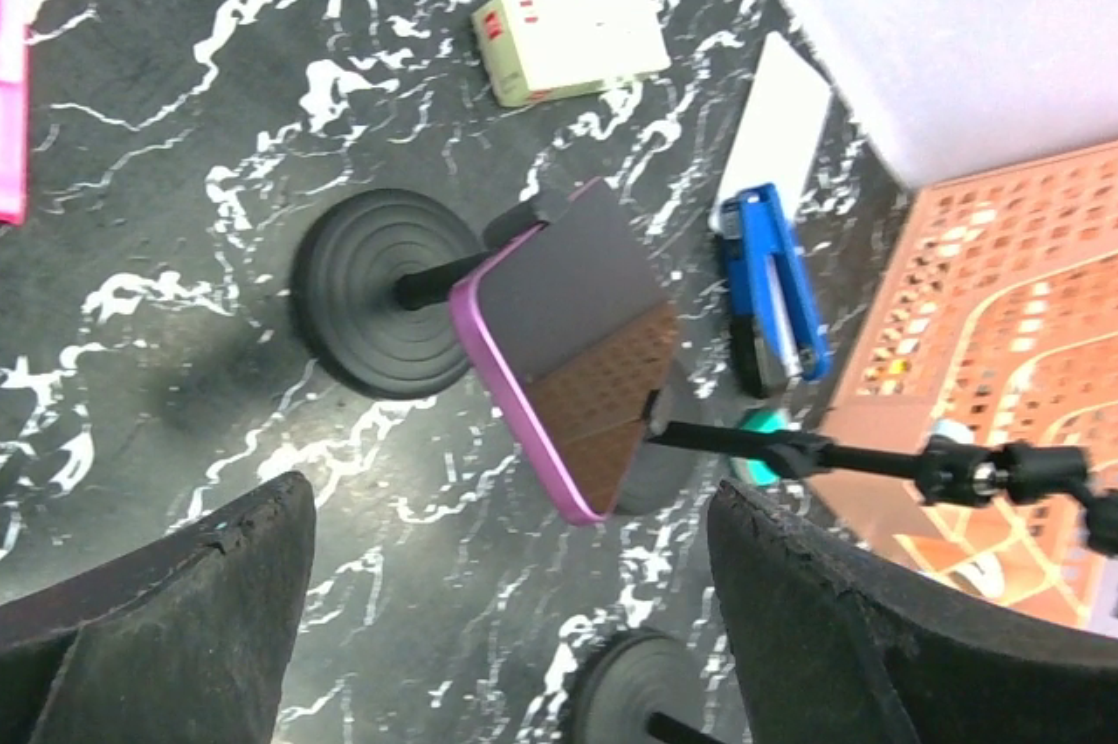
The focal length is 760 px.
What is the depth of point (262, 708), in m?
0.121
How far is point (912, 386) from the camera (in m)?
0.581
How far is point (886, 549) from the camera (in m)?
0.641
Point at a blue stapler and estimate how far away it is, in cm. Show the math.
Location: (781, 353)
Edge pixels: (740, 192), (787, 380)
Size in pixels = √((787 − 740)² + (380 − 192)²) = 194 px
Real size ≈ 13.9 cm
Distance = focal length × real size / size in pixels = 760 × 13.9 / 194 = 54.5 cm
